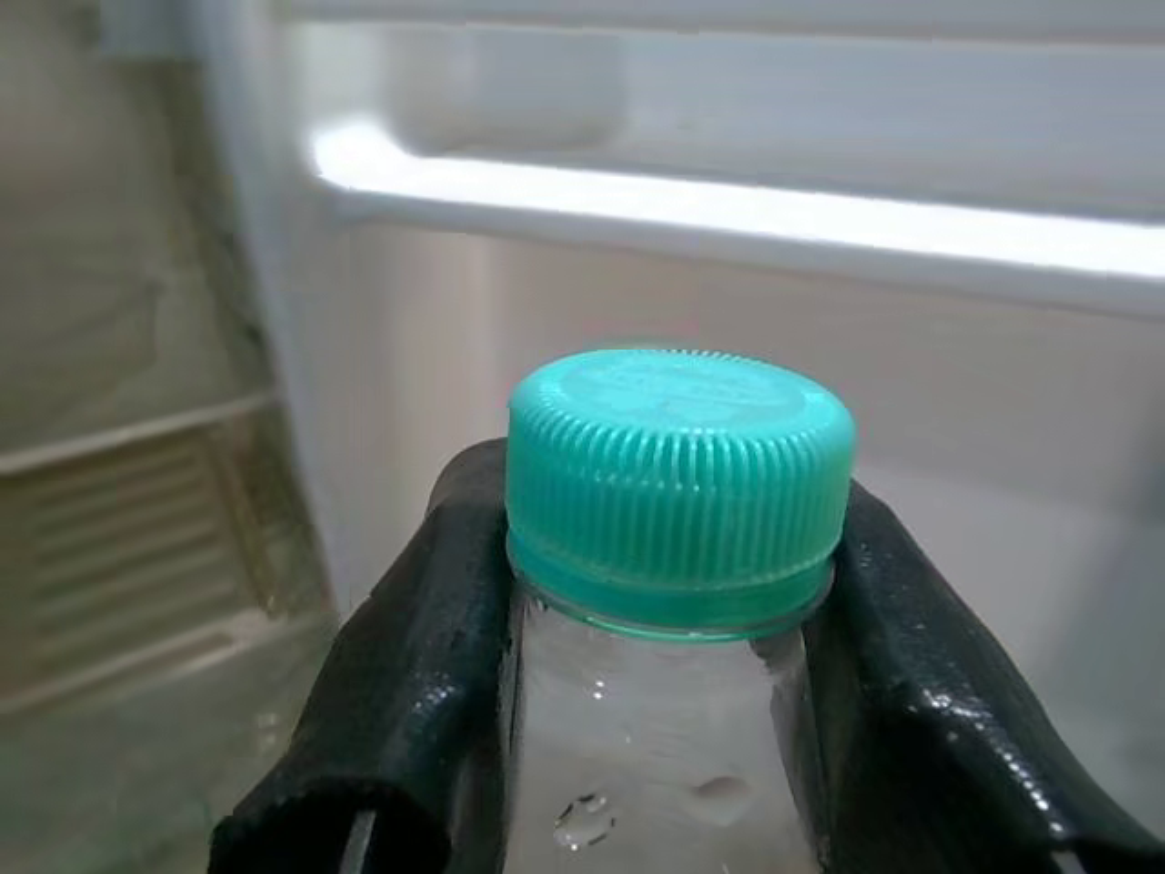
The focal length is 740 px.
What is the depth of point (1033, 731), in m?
0.06
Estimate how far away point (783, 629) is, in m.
0.06
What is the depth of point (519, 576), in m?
0.07
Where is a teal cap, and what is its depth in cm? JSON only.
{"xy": [678, 472], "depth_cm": 5.7}
